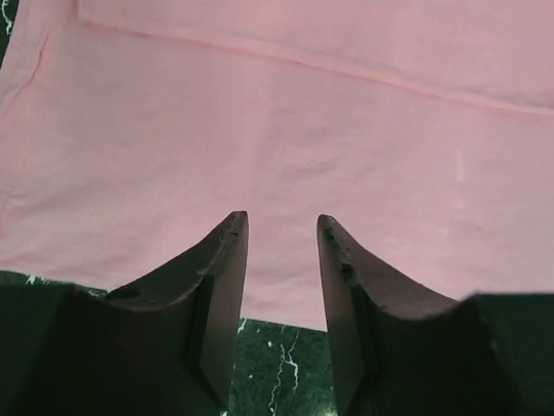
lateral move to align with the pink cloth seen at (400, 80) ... Right 82 millimeters
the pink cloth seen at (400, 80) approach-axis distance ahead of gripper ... 153 millimeters
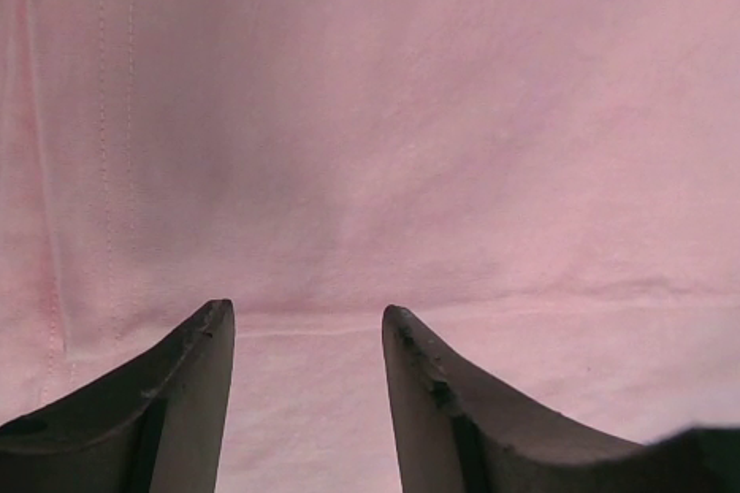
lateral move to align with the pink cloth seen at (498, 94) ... Right 55 millimeters
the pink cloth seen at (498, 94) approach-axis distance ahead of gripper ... 69 millimeters
